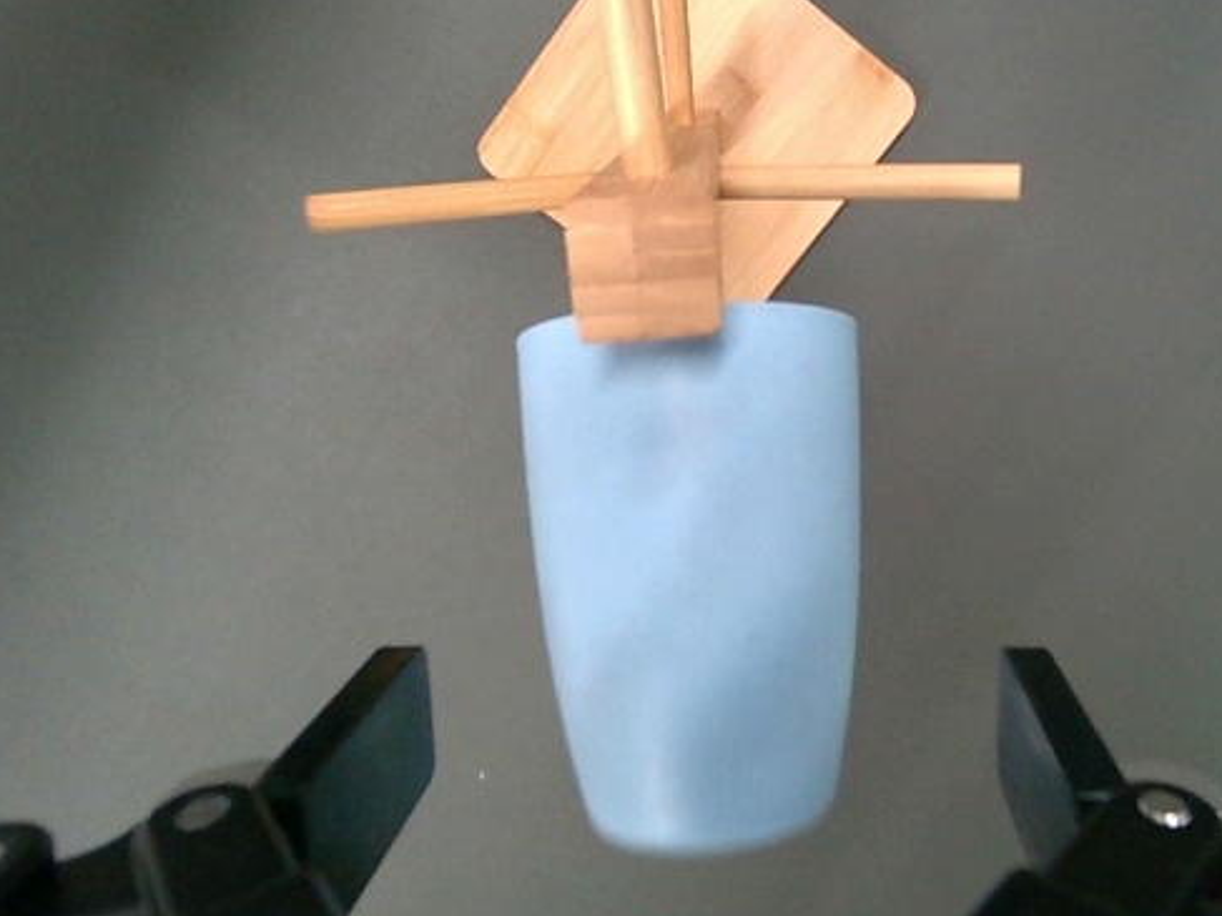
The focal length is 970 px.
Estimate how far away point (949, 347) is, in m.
0.535
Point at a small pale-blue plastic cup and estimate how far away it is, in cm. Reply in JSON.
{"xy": [688, 463], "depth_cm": 18.7}
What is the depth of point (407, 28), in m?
0.481
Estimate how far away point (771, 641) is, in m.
0.197
